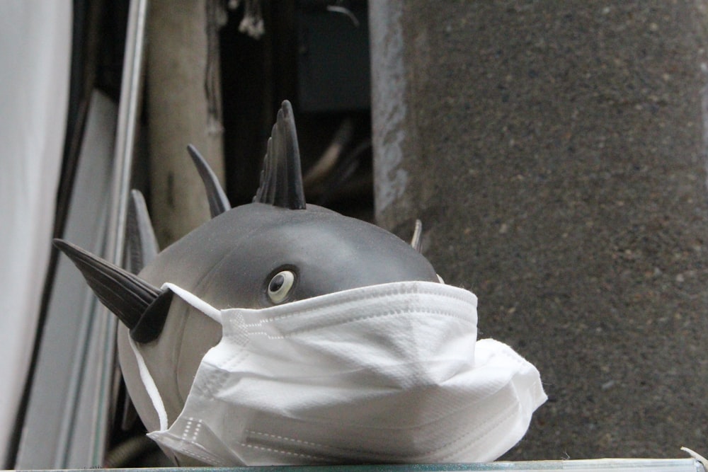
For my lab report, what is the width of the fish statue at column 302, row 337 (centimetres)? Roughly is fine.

23

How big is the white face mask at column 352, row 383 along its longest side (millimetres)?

174

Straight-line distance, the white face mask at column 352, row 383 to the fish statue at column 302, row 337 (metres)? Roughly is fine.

0.03

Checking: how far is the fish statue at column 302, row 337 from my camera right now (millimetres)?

639

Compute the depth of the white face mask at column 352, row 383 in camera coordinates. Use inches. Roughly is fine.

25

